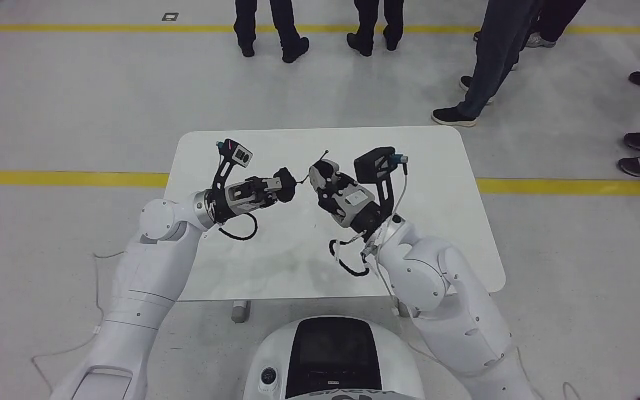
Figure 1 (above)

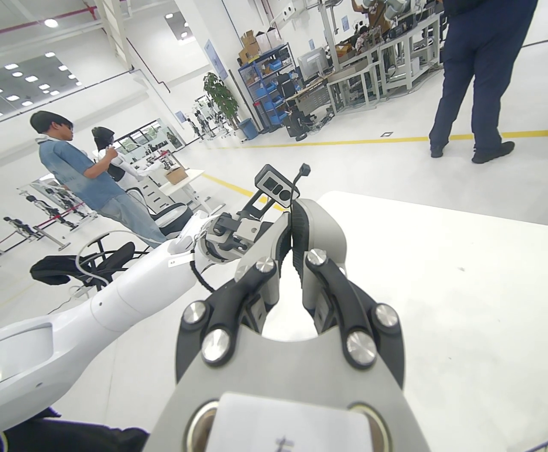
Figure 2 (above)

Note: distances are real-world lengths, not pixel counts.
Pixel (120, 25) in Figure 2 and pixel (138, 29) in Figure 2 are 0.86 m apart.
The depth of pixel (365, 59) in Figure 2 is 3.31 m.
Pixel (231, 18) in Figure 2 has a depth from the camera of 4.20 m.
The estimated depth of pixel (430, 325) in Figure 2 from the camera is 0.37 m.
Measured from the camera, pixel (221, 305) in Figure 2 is 0.07 m away.
